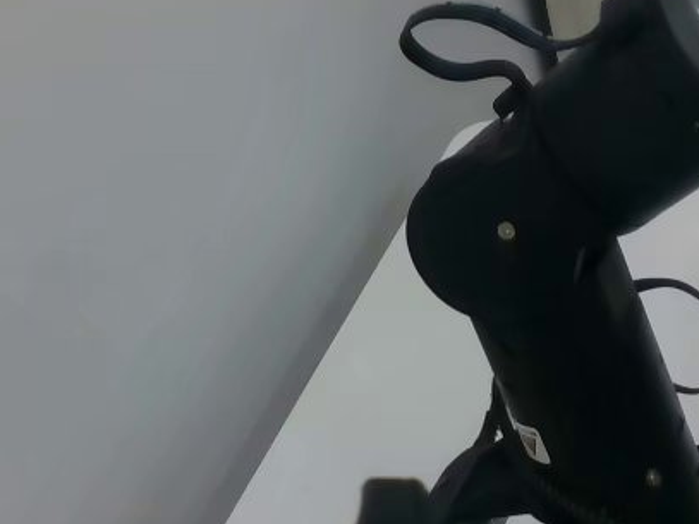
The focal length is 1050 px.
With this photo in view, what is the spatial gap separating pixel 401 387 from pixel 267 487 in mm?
116

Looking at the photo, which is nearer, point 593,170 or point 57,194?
point 593,170

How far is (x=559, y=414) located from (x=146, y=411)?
1.504ft

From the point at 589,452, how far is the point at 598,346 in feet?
0.132

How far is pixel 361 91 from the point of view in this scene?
0.896 m

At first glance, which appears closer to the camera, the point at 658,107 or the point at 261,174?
the point at 658,107

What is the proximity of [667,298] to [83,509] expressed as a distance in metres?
0.415

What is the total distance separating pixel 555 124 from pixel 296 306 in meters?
0.580

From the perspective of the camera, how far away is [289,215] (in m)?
0.841

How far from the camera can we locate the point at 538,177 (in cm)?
30.1

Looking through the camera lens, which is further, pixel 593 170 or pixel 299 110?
pixel 299 110

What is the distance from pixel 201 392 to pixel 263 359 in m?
0.069

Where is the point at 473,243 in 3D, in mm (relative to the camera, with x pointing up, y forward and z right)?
(6, 315, 37)

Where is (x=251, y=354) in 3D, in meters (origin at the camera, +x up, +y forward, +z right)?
(-0.073, 0.825, -0.077)

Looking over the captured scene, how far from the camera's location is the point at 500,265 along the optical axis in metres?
0.314

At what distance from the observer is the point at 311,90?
842mm

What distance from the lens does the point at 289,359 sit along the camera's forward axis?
2.826 ft

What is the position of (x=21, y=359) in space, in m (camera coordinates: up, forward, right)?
(-0.061, 0.648, -0.203)

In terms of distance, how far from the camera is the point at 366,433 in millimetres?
715

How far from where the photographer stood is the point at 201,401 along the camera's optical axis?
786 mm

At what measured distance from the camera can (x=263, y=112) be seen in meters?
0.797
